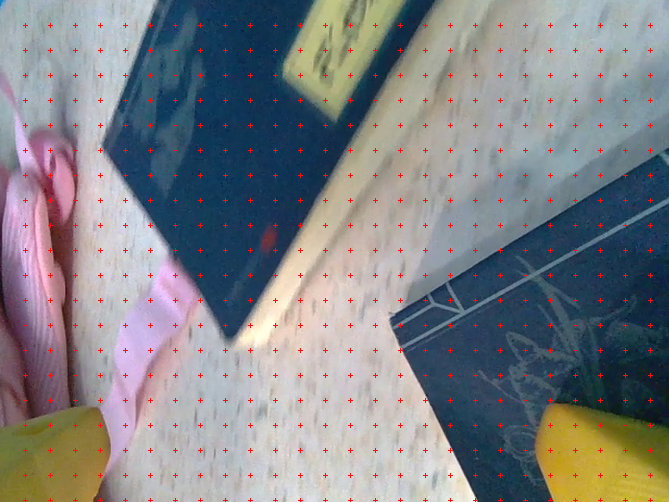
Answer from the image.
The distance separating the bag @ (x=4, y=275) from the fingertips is 223 mm.
